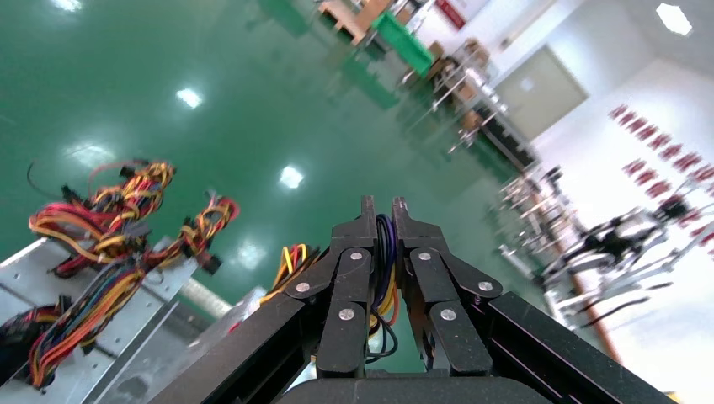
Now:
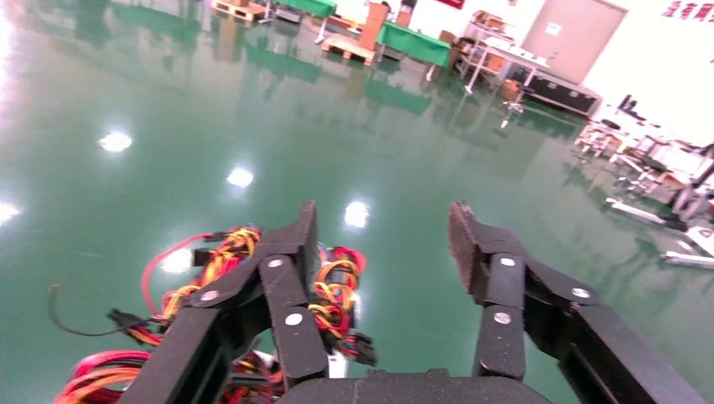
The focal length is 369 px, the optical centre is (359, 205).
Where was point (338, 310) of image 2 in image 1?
[202, 236]
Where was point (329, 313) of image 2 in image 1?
[195, 236]
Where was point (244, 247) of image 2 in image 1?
[159, 176]
